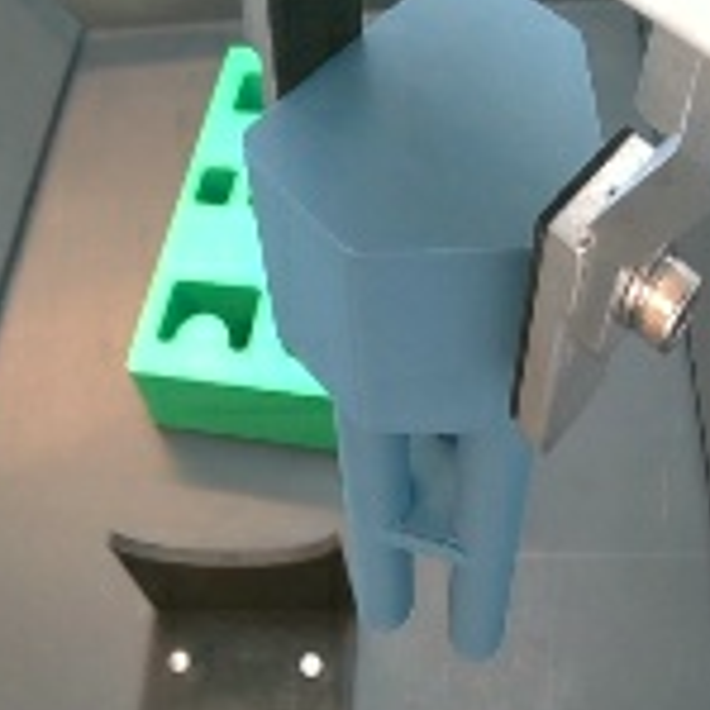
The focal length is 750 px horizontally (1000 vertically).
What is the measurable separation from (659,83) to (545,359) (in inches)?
1.43

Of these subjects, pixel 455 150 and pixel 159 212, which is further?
pixel 159 212

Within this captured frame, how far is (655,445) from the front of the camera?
44.9 centimetres

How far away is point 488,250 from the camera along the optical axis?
0.412 ft

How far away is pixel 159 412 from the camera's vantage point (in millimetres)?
489

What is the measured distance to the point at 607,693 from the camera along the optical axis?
0.388 meters

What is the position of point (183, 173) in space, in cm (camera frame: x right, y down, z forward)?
(-13.5, -10.7, 60.4)

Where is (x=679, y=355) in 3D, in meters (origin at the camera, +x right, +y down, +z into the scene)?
(0.211, 0.000, 0.474)

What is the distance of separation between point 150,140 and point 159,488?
249 mm

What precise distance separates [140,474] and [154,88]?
0.286 m

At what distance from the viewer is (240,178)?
1.712 feet

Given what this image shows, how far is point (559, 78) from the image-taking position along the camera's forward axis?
0.151 metres

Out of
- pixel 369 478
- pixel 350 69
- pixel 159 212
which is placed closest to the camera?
pixel 350 69

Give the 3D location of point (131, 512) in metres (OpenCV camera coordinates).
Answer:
(-0.142, 0.075, 0.475)

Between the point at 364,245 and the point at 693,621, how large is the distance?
35.1 centimetres

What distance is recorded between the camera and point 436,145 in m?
0.141

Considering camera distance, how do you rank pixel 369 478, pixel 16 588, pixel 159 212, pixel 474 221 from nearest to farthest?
1. pixel 474 221
2. pixel 369 478
3. pixel 16 588
4. pixel 159 212

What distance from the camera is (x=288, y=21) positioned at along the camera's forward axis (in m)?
0.142

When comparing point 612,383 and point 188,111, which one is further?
point 188,111

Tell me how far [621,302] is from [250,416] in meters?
0.376

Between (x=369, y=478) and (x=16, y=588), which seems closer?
(x=369, y=478)

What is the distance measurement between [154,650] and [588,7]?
0.514 meters

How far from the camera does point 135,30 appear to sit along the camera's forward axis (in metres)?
0.694
